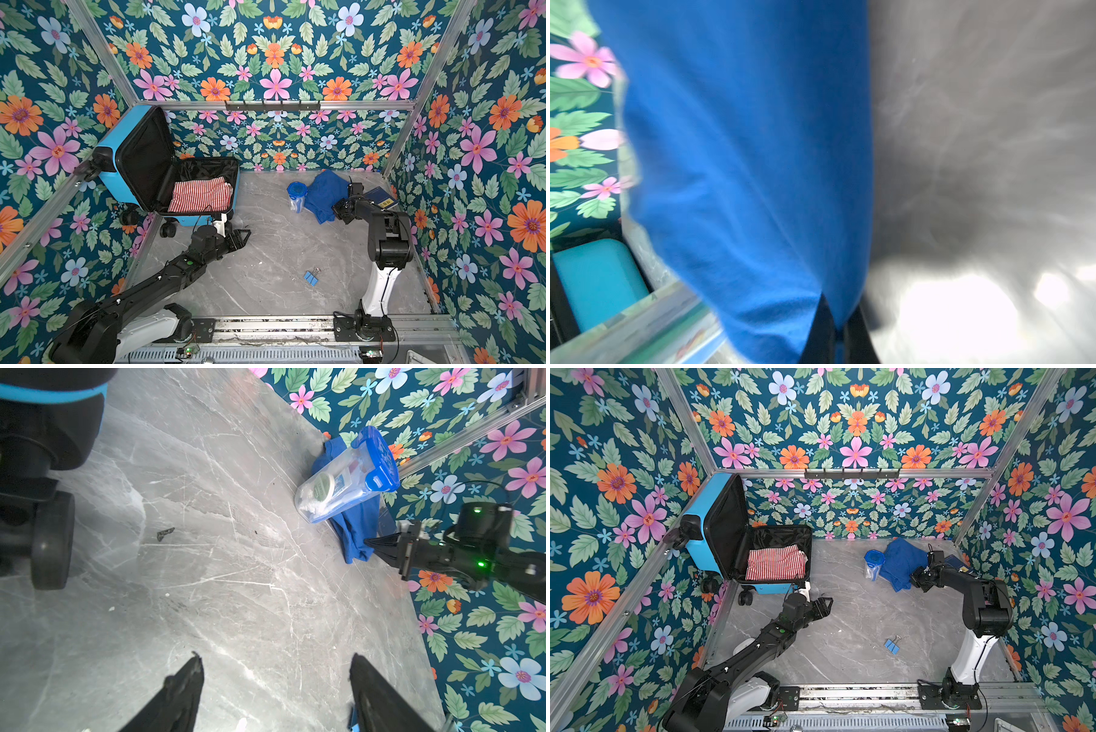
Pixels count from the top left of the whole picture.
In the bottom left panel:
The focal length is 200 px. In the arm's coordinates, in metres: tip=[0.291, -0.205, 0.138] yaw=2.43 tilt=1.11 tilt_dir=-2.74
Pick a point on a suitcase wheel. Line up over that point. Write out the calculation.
Suitcase wheel: at (50, 537)
Going straight down, the gripper lands at: (181, 668)
Offset right in the picture ≈ -0.098 m
Offset up in the picture ≈ 0.059 m
Picture right, in the arm's axes = (cos(yaw), sin(yaw)) = (cos(2.43), sin(2.43)) = (-0.757, 0.653)
Picture up, in the arm's axes = (-sin(yaw), cos(yaw)) = (-0.653, -0.757)
Move = offset right * picture right + offset up * picture up = -0.098 * (-0.757, 0.653) + 0.059 * (-0.653, -0.757) = (0.036, -0.109) m
Goal = tip + move = (0.291, -0.205) + (0.036, -0.109) = (0.327, -0.314) m
Length of the move = sqrt(0.036^2 + (-0.109)^2) = 0.115 m
Lined up before the move (within 0.02 m)? 0.115 >= 0.02, so no
